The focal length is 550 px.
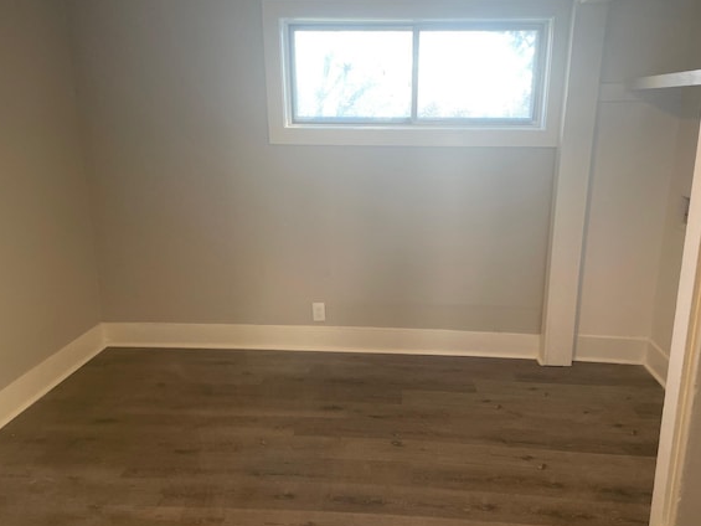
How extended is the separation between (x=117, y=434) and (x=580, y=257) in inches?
102

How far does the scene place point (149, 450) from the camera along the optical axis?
2493 millimetres

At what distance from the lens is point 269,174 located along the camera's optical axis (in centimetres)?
328

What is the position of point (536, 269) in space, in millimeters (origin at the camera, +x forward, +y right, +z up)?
(3277, 1112, -41)

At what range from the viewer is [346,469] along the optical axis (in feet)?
7.69

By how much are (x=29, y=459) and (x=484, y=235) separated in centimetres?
255

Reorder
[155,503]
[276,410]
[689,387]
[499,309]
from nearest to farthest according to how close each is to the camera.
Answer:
1. [689,387]
2. [155,503]
3. [276,410]
4. [499,309]

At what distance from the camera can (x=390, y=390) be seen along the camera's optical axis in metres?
3.01

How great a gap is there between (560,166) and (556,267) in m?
0.57

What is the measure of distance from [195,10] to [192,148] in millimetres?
747

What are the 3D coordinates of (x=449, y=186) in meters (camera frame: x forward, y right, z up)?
(3.20, 0.58, 0.44)

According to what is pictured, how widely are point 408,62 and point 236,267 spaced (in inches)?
62.6

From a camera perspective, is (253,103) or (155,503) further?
(253,103)

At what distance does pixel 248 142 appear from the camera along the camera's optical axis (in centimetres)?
324

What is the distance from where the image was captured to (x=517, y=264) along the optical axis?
3.28 m

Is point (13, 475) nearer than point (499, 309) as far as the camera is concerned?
Yes

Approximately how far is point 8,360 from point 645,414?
10.4ft

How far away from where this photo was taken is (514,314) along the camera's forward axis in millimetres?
3347

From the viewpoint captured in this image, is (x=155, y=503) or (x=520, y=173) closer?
(x=155, y=503)

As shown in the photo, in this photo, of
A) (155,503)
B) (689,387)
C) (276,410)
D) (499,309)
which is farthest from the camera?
(499,309)

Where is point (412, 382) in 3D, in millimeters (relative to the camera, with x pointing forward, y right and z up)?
(3089, 348, -671)

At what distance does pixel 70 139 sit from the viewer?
10.5ft

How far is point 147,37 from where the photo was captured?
314cm
